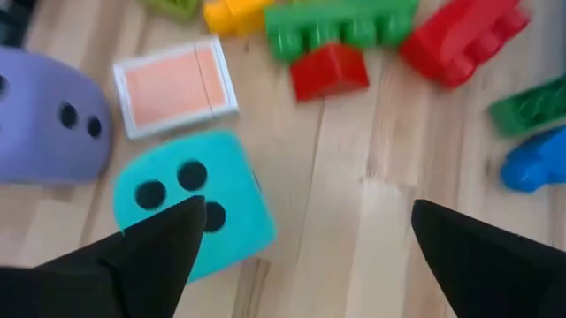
**If a reach ended at the green brick at (529, 109) instead of the die at (56, 120), which way must the arm go to fix it, left or right?**
left

**If I tell someone standing where the camera is to look left of the green brick at (529, 109) to find the die at (56, 120), is that correct advice?**
yes

